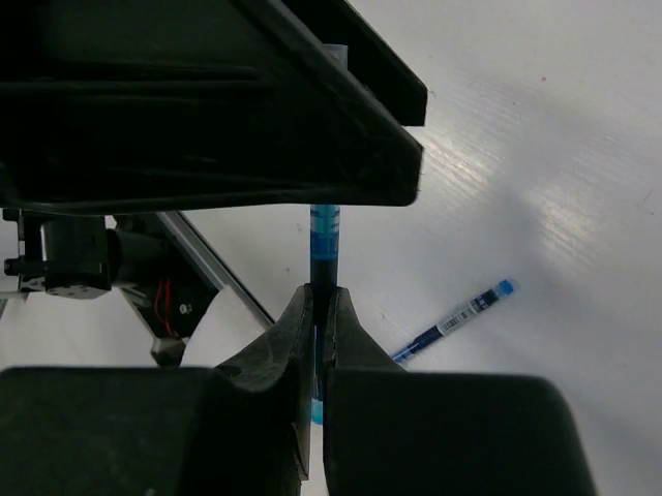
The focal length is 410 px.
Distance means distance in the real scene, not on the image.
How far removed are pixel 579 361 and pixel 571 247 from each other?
2.74 inches

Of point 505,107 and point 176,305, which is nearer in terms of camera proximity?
point 505,107

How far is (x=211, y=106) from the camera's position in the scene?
7.8 centimetres

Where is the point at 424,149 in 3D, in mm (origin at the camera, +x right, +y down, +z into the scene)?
(65, -74, 312)

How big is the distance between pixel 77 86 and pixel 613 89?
0.285 metres

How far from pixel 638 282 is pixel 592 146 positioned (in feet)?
0.286

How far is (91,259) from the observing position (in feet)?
1.191

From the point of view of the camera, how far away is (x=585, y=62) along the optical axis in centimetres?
25.7

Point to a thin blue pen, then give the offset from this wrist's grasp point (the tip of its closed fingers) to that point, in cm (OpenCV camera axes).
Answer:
[323,243], offset (0.0, -2.0, -1.6)

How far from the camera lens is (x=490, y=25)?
29.3 centimetres

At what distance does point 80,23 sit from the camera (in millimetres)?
74

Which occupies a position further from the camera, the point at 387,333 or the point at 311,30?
the point at 387,333

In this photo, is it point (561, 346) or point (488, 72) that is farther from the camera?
point (488, 72)

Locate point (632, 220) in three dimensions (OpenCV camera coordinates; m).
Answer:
(0.172, -0.014, 0.237)

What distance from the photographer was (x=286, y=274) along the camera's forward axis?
14.79 inches

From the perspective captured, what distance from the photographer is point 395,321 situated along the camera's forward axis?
312 millimetres

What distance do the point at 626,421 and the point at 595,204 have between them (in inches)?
5.02

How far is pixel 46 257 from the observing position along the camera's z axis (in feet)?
1.109
